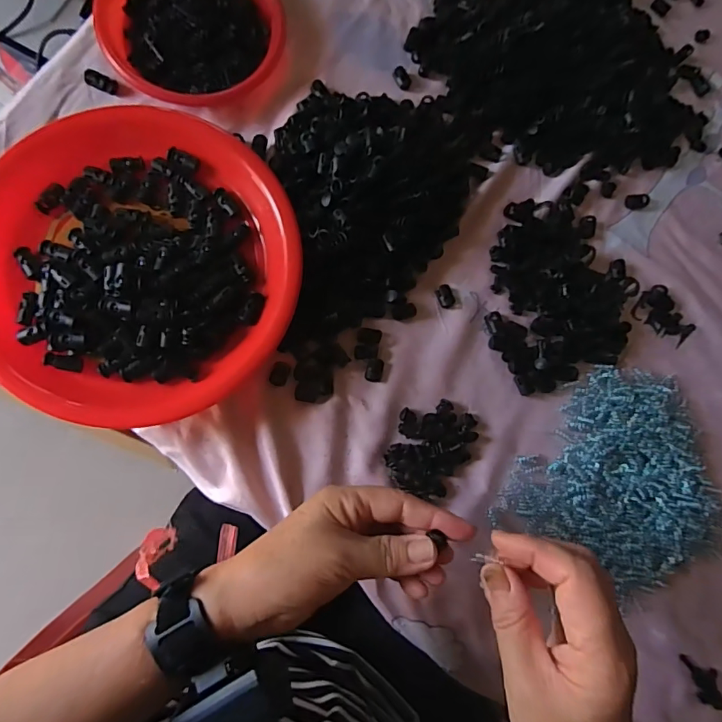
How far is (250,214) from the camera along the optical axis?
1.314 feet

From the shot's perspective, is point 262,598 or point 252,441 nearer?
point 262,598

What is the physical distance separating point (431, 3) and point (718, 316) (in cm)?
41.9

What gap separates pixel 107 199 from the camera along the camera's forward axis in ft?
1.239

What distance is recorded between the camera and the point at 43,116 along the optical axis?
1.301ft

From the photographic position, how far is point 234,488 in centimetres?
37.8

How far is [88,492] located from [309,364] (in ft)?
1.943

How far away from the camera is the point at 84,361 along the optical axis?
35.2cm

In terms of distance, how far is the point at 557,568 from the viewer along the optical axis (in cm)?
26.2

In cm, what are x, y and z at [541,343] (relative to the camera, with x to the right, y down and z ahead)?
(16.0, -1.5, 44.9)

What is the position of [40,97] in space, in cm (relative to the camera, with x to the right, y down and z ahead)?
(-28.3, -23.1, 40.0)

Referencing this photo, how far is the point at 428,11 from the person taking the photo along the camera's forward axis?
0.495m

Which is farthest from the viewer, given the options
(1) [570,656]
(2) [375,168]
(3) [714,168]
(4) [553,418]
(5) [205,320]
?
(3) [714,168]

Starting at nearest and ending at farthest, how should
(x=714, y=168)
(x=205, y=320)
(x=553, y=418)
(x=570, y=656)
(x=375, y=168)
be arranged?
(x=570, y=656) → (x=205, y=320) → (x=375, y=168) → (x=553, y=418) → (x=714, y=168)

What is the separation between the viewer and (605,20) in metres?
0.486

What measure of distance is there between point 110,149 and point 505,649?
457 millimetres

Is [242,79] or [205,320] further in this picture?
[242,79]

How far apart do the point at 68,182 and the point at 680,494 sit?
581 mm

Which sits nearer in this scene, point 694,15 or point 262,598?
point 262,598

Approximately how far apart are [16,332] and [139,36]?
0.926 ft

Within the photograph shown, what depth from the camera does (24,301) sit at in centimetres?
35.1

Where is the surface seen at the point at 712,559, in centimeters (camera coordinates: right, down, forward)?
(30.4, 17.5, 44.1)

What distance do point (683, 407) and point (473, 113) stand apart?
338 mm
